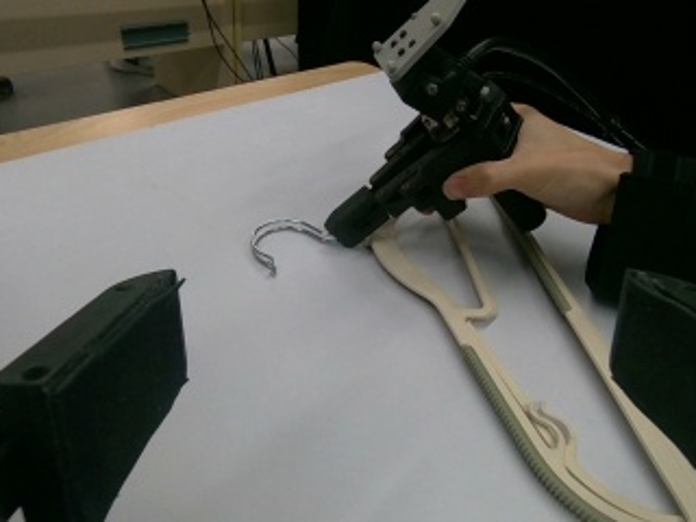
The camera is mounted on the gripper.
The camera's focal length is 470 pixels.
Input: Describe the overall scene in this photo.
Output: A person in a dark sleeve holds a black mechanical device against a cream-coloured clothes hanger with a metal hook. The hanger lies on a white surface with a wooden edge. Two dark gripper jaws frame the view at the left and right.
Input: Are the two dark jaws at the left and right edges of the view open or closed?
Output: They are open, with a wide gap between them.
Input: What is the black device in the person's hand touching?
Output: A hanger, near its metal hook
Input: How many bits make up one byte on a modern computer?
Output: One byte is made up of eight bits.
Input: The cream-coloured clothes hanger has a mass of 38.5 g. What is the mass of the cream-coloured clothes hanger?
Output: The hanger has a mass of 38.5 g.
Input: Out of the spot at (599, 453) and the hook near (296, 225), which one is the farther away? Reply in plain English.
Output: Of the spot at (599, 453) and the hook near (296, 225), the one sitting further away is the hook near (296, 225).
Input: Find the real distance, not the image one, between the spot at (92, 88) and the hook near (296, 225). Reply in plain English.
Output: Straight-line distance, the spot at (92, 88) to the hook near (296, 225): 202.9 cm.
